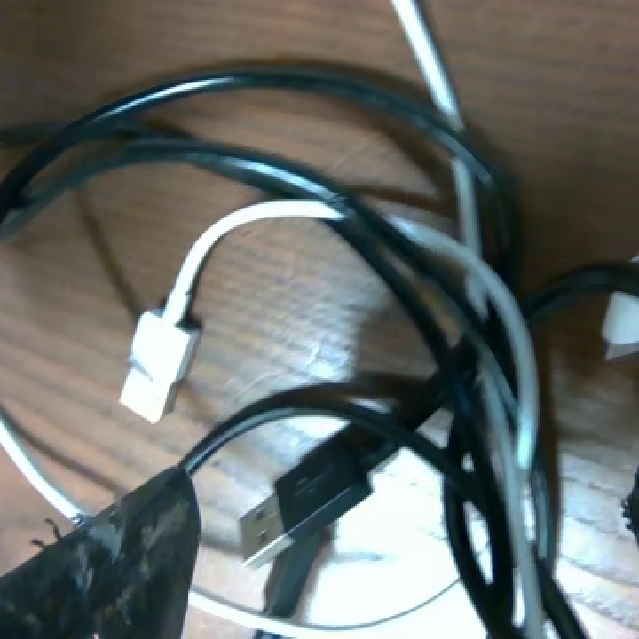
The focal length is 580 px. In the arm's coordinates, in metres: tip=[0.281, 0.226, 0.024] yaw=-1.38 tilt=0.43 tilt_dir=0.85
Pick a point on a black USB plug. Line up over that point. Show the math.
Black USB plug: pixel (323, 487)
Spot straight below the gripper: (433, 474)
Error right in the image ≈ -0.024 m
Error up in the image ≈ -0.005 m
Image right, in the arm's axes = (cos(yaw), sin(yaw)) = (cos(-1.38), sin(-1.38)) = (0.190, -0.982)
Image up, in the arm's axes = (-sin(yaw), cos(yaw)) = (0.982, 0.190)
Move = error right × image right + error up × image up = -0.024 × (0.190, -0.982) + (-0.005) × (0.982, 0.190) = (-0.009, 0.023) m
New position = tip + move = (0.281, 0.226) + (-0.009, 0.023) = (0.272, 0.249) m
Distance to move = √((-0.009)² + 0.023²) = 0.025 m
Lined up already (within 0.02 m)? 0.025 ≥ 0.02, so no
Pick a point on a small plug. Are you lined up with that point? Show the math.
Small plug: pixel (165, 339)
Spot straight below the gripper: (433, 474)
Error right in the image ≈ -0.069 m
Error up in the image ≈ 0.024 m
Image right, in the arm's axes = (cos(yaw), sin(yaw)) = (cos(-1.38), sin(-1.38)) = (0.190, -0.982)
Image up, in the arm's axes = (-sin(yaw), cos(yaw)) = (0.982, 0.190)
Move = error right × image right + error up × image up = -0.069 × (0.190, -0.982) + 0.024 × (0.982, 0.190) = (0.010, 0.072) m
New position = tip + move = (0.281, 0.226) + (0.010, 0.072) = (0.291, 0.298) m
Distance to move = √(0.010² + 0.072²) = 0.073 m
Lined up (within 0.02 m)? 0.073 ≥ 0.02, so no
